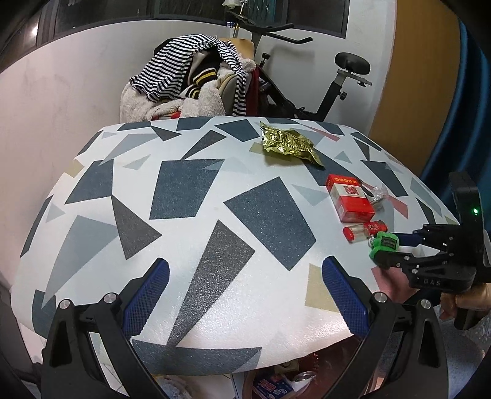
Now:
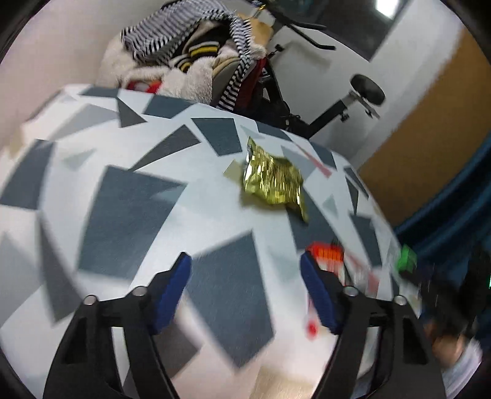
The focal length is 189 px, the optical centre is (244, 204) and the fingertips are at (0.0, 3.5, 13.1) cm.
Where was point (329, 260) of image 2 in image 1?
[347, 185]
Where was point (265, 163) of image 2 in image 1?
[276, 133]
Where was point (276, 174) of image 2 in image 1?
[286, 138]
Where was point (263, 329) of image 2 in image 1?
[305, 237]
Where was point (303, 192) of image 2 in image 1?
[315, 151]
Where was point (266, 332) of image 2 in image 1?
[308, 239]
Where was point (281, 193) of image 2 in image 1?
[294, 150]
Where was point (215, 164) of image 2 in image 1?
[242, 146]
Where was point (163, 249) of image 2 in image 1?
[215, 195]
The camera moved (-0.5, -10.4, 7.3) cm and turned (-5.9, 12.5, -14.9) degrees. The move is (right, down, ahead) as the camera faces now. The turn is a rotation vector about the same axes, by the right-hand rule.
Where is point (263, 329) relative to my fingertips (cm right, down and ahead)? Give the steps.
In image 1: (305, 237)
Lens distortion: too large to triangulate
Estimated depth ≈ 16.8 cm
Right of the camera ≈ 2.0 cm
Down from the camera ≈ 13.3 cm
From the fingertips = (right, down, depth) - fingertips = (2.0, 13.3, 16.8) - (0.0, 3.5, 13.1) = (2.0, 9.8, 3.7) cm
Would closing now pinch that exact spot? no
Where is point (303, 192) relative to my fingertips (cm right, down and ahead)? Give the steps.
In image 1: (315, 151)
Lens distortion: small
With the camera's turn undone = (315, 151) rotated by (5.9, -12.5, 14.9) degrees = (286, 148)
Parallax in y = 148 - 192 = -44 px
Pixels from centre = 148 - 204 = -56 px
Depth = (focal length * move down - pixels from centre * move ahead) / parallax = (189 * (-10.4) - (-56) * 7.3) / (-44) = (-1965.6 - (-408.8)) / (-44) = -1556.8 / (-44) = 35.4 cm
Right of the camera ≈ 11.5 cm
Down from the camera ≈ -2.2 cm
From the fingertips = (right, down, depth) - fingertips = (11.5, -2.2, 35.4) - (0.0, 3.5, 13.1) = (11.5, -5.7, 22.3) cm
Would closing now pinch that exact spot? no
